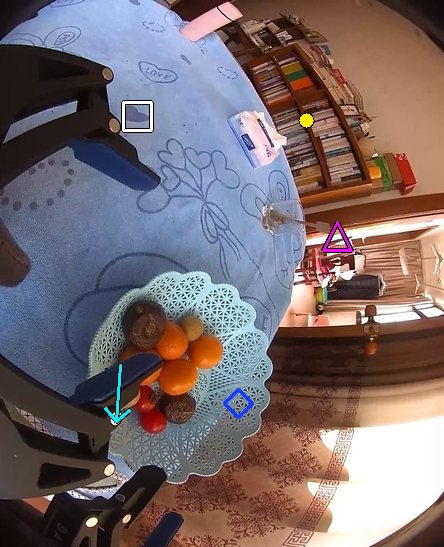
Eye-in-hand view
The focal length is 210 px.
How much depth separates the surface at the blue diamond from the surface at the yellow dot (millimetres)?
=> About 875 millimeters
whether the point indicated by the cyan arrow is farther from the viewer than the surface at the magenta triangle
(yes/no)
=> No
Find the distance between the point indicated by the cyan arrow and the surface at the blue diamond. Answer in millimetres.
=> About 203 millimeters
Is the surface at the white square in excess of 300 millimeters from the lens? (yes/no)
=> No
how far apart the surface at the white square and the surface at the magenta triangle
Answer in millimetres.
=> About 2666 millimeters
